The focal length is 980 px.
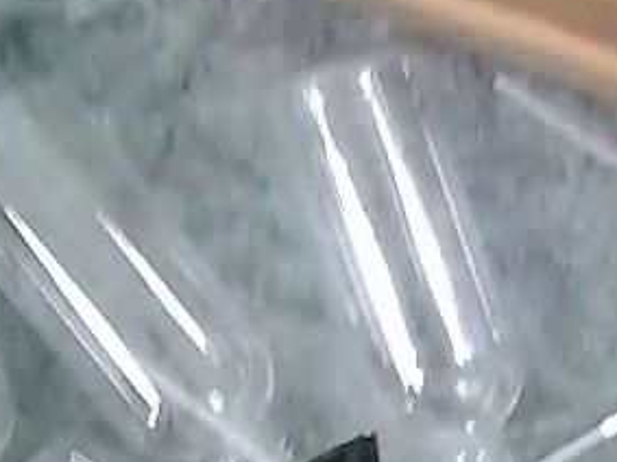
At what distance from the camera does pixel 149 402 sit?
0.279m

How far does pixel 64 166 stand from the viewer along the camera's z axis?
11.09 inches

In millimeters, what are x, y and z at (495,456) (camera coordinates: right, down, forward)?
(51, 62, 263)

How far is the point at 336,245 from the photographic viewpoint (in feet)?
0.884

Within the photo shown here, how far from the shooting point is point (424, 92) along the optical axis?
0.866ft

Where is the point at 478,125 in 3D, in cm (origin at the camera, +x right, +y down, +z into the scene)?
(4.5, -2.8, 26.2)

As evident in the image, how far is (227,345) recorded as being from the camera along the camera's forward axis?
0.275m

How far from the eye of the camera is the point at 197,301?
0.276 metres

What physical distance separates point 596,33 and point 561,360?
8.7 cm

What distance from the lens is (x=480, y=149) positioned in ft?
0.859

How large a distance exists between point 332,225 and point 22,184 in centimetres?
8.3

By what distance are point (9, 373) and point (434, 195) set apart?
0.415 ft

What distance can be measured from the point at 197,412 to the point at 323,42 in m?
0.106

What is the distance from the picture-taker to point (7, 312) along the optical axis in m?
0.285

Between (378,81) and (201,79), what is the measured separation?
47mm

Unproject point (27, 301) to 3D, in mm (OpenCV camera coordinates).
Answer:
(-75, 20, 284)

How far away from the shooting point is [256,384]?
0.274m

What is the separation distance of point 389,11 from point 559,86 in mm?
49
